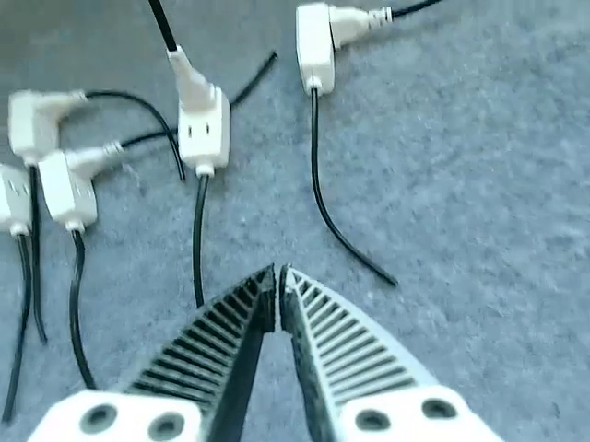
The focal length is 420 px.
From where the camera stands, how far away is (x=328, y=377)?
0.281 feet

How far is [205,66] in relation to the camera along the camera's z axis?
0.301 meters

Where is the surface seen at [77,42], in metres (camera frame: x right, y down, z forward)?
(-0.182, -0.150, 0.349)

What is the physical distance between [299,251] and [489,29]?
0.170 m

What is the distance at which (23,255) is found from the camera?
0.297m

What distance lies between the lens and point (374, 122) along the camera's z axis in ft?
0.819

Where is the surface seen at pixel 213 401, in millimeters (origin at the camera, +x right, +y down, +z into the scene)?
(-16, 35, 81)

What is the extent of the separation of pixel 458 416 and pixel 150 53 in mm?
327

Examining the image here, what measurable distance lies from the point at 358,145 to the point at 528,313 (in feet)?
0.413

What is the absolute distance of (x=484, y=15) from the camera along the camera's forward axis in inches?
9.67

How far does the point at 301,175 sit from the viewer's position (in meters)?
0.255

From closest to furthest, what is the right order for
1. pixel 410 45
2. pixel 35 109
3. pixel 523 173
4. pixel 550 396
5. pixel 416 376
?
pixel 416 376
pixel 550 396
pixel 523 173
pixel 410 45
pixel 35 109

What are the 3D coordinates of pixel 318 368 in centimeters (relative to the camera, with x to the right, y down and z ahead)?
(0.5, 3.1, 8.8)

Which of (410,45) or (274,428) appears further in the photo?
(410,45)

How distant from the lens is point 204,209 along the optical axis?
0.270 m

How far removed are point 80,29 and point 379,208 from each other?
30.1 centimetres

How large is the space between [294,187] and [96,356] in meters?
0.166

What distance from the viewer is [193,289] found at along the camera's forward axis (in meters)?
0.258

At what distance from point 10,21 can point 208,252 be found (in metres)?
0.323

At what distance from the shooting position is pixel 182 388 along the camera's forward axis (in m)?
0.084

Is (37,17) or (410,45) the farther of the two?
(37,17)

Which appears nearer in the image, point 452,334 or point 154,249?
point 452,334

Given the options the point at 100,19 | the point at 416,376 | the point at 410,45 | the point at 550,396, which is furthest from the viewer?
the point at 100,19
